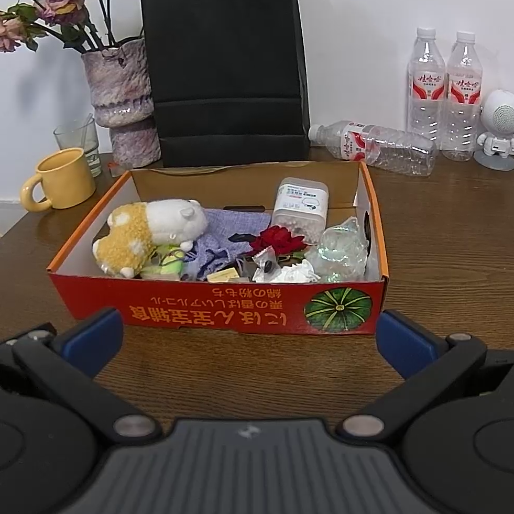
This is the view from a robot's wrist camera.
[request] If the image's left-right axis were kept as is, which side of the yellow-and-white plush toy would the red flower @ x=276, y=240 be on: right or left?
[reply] right
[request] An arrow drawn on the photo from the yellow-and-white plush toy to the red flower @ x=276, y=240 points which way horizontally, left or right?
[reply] right
